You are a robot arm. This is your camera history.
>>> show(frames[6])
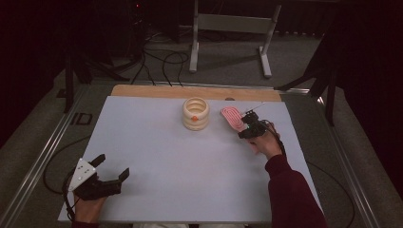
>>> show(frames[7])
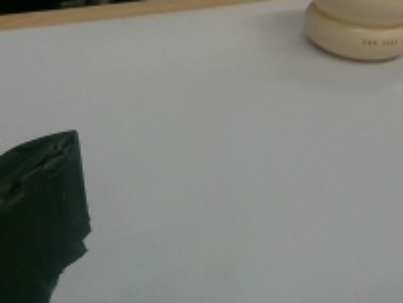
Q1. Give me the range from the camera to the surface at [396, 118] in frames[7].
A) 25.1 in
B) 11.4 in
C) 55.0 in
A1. B

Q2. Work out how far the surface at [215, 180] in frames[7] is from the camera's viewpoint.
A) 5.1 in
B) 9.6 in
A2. B

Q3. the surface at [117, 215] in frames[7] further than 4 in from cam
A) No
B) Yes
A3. B

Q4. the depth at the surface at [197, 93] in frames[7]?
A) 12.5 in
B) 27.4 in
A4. A

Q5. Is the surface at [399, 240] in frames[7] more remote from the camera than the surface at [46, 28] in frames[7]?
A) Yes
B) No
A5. B

